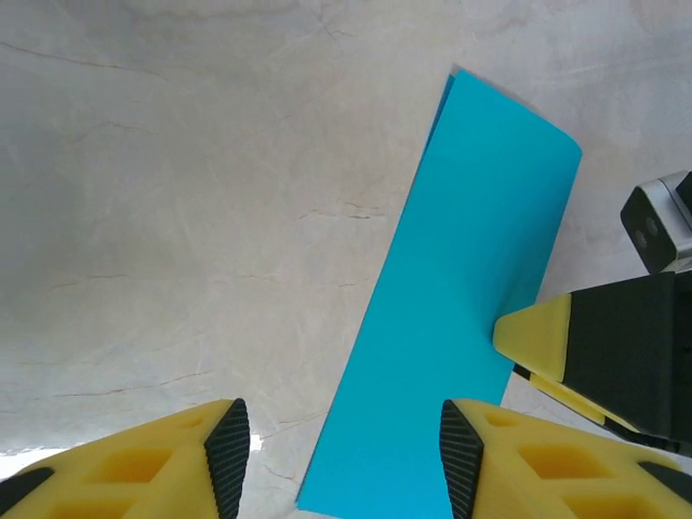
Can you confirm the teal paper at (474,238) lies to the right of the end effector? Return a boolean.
true
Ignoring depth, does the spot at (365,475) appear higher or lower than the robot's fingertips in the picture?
In the picture, the spot at (365,475) appears lower than the robot's fingertips.
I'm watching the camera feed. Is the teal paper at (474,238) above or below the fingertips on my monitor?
The teal paper at (474,238) appears above the fingertips in the 2D image.
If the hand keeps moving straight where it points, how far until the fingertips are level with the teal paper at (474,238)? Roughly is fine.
I'd say 5 in.
